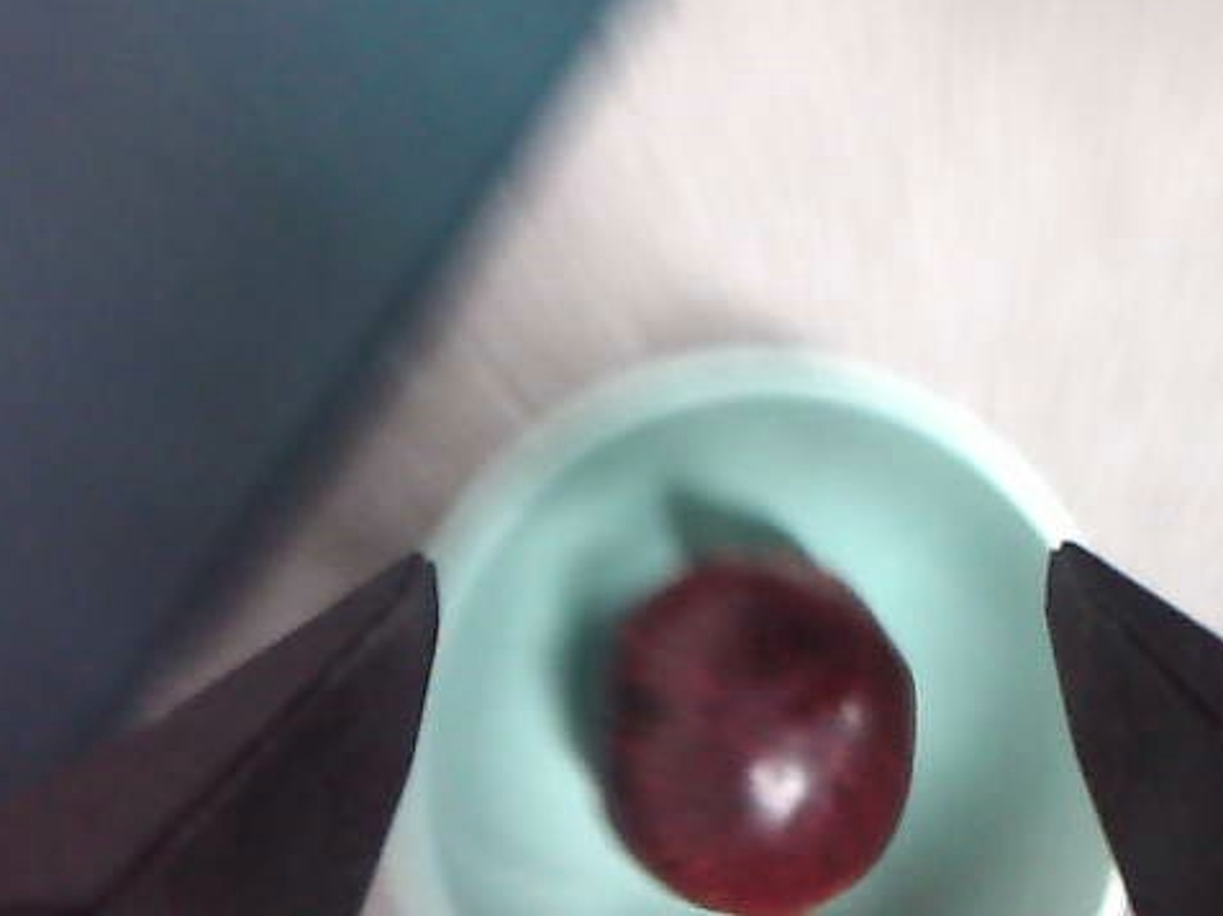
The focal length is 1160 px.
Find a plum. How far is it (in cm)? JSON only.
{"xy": [760, 732], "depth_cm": 18.6}
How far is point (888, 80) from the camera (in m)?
0.276
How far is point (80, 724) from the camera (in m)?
0.231
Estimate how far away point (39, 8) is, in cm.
26.8
